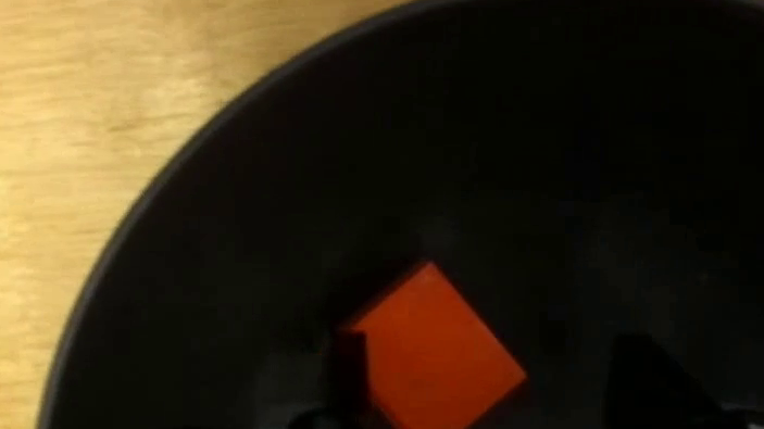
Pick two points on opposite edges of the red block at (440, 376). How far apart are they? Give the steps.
Actual span ~ 3.3 cm
Endpoints: (377, 301), (477, 420)
Span in pixels = sqrt((477 - 377)**2 + (420 - 301)**2) = 155 px
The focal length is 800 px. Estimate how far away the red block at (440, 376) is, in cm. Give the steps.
Depth = focal length * actual span / span in pixels = 800 * 3.3 / 155 = 17.0 cm
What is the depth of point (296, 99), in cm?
12.1
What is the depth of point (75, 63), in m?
0.179
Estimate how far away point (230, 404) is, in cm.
17.1
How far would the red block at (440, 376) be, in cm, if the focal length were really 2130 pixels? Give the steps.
Depth = focal length * actual span / span in pixels = 2130 * 3.3 / 155 = 45.3 cm
